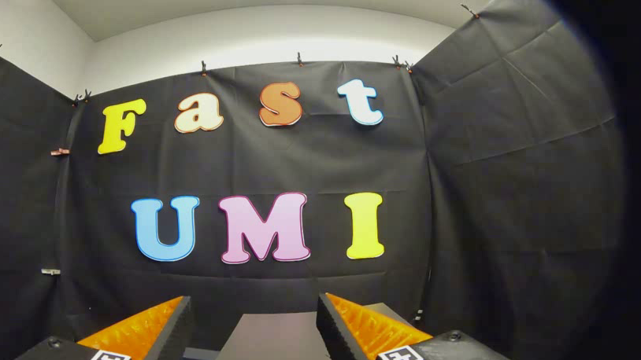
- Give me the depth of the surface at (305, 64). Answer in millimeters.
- 1179 millimeters
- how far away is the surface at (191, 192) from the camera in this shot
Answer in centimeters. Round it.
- 97 centimeters
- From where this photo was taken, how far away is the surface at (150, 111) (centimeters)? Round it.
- 101 centimeters
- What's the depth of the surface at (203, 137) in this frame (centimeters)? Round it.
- 103 centimeters
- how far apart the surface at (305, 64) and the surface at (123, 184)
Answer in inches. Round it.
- 44 inches
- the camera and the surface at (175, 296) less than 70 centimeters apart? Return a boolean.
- false
